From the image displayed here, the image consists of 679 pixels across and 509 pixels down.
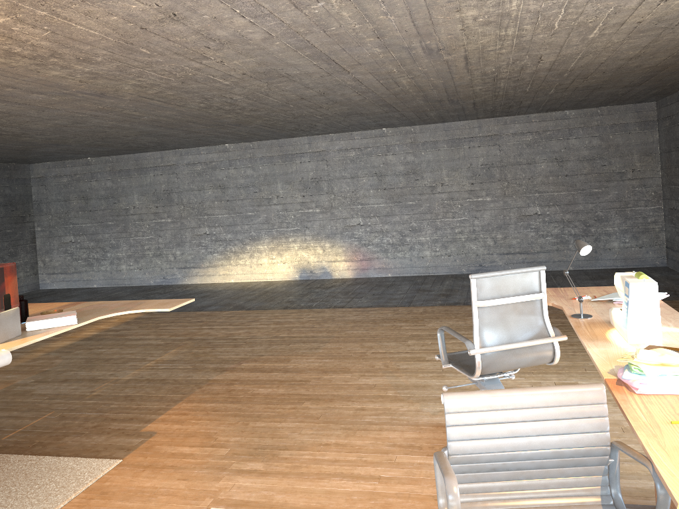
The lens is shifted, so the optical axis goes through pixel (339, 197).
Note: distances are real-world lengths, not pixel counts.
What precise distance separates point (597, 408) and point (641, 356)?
37 centimetres

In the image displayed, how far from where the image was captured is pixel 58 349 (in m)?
6.35

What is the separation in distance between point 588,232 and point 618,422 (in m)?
6.51

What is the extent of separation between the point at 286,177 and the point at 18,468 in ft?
24.9

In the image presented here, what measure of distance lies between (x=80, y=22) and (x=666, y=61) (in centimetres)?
526

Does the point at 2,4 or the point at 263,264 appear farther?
the point at 263,264

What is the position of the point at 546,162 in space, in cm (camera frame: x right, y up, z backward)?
(340, 57, -960)

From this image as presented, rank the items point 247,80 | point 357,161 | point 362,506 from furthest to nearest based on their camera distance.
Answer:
point 357,161 > point 247,80 > point 362,506

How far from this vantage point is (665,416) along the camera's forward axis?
1.77 metres

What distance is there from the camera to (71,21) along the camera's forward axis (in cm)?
317

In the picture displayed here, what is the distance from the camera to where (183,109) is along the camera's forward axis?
647cm

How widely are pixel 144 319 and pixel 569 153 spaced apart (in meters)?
6.95

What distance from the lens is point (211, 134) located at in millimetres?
9079

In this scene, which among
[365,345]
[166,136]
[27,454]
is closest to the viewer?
[27,454]

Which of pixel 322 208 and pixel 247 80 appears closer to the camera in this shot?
pixel 247 80

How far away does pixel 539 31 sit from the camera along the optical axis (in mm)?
4159

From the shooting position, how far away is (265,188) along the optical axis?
35.5ft

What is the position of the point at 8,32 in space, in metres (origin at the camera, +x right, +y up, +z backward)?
(-1.86, 0.93, -3.29)

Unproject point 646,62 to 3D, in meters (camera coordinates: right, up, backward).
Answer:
(2.99, 1.32, -5.70)

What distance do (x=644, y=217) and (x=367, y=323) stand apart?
5.41m

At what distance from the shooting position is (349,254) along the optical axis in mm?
10465

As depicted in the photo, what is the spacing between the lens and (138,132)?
8.23 meters
